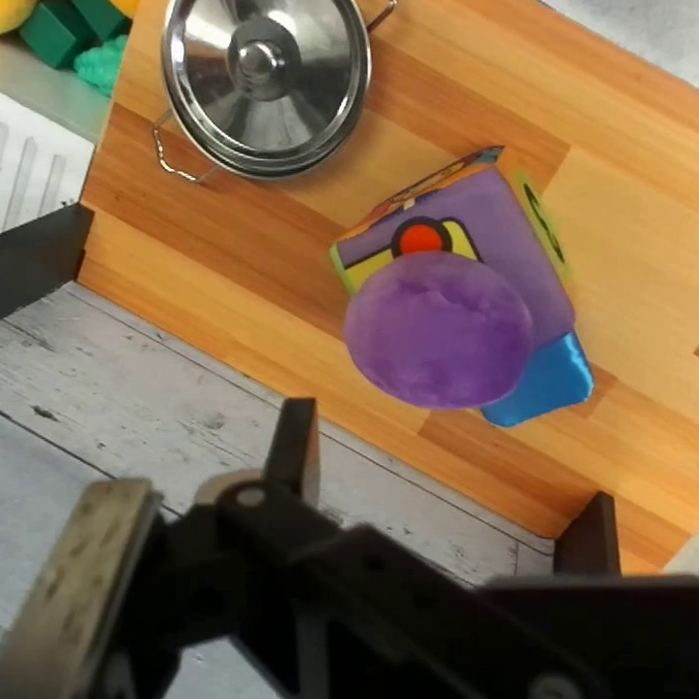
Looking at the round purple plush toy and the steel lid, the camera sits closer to the round purple plush toy.
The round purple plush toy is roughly 6.6cm across.
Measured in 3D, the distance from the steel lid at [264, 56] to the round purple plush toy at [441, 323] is 17.1cm.
